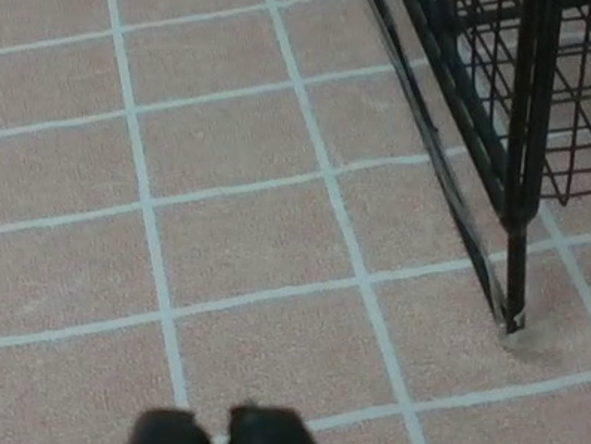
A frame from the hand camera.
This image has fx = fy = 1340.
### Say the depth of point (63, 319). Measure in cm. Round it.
31 centimetres

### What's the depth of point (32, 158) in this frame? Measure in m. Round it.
0.35 metres

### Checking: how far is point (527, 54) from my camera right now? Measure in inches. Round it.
10 inches

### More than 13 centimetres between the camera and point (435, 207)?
Yes

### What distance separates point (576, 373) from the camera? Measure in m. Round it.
0.30 metres

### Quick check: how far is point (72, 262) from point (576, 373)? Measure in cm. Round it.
12 centimetres

